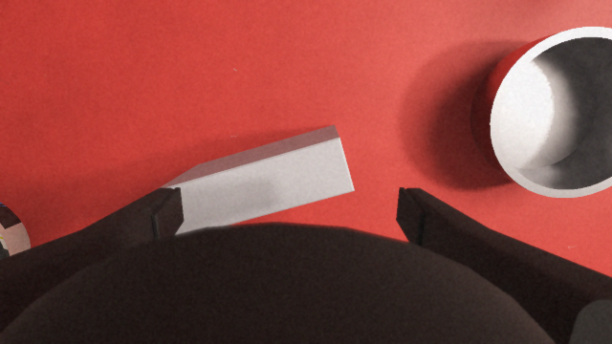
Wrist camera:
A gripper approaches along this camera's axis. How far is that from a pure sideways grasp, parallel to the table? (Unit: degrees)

roughly 77 degrees

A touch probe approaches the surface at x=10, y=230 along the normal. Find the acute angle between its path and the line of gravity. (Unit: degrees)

roughly 79 degrees

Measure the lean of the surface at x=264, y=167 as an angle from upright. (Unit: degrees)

roughly 90 degrees

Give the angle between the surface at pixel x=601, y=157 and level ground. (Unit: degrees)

roughly 85 degrees

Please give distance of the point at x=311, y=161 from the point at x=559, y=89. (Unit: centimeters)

roughly 15.9cm

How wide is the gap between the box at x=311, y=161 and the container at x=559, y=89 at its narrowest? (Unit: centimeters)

roughly 7.5cm

